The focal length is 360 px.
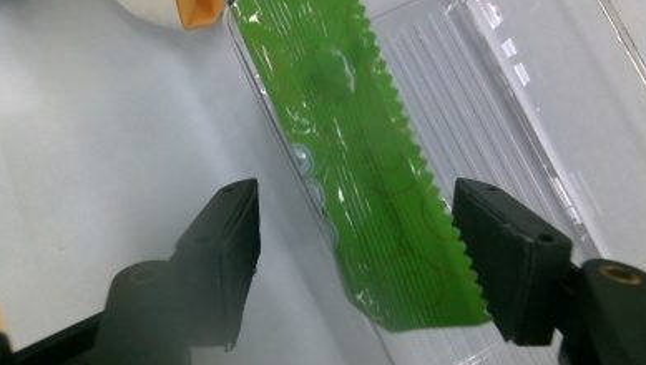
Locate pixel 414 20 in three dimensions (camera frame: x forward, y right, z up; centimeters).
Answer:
(23.0, 5.8, 10.4)

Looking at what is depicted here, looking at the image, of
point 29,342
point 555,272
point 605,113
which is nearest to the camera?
point 555,272

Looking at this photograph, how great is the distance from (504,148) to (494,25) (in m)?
0.08

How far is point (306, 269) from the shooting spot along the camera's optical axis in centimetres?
21.4

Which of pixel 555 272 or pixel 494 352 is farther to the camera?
pixel 494 352

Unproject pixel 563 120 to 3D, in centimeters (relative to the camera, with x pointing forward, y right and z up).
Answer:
(22.9, 15.4, 4.0)

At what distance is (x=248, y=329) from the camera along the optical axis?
0.21 meters

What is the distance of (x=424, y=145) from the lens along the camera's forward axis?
0.22 m

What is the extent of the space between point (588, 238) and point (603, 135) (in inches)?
2.62

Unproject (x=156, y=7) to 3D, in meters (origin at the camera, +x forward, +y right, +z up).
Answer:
(0.188, -0.087, 0.092)

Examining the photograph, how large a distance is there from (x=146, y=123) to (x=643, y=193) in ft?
1.02

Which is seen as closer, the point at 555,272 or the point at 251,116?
the point at 555,272

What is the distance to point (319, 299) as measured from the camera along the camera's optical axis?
0.21m

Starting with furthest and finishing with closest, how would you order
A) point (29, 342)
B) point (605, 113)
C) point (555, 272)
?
1. point (605, 113)
2. point (29, 342)
3. point (555, 272)

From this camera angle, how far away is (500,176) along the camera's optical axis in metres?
0.22

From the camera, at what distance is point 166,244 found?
0.21 m

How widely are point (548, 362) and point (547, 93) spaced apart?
0.17 m

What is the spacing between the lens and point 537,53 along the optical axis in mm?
231

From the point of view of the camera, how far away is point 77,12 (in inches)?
8.77

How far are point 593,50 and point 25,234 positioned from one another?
370 millimetres

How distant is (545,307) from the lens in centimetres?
7.2

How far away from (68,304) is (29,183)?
76mm
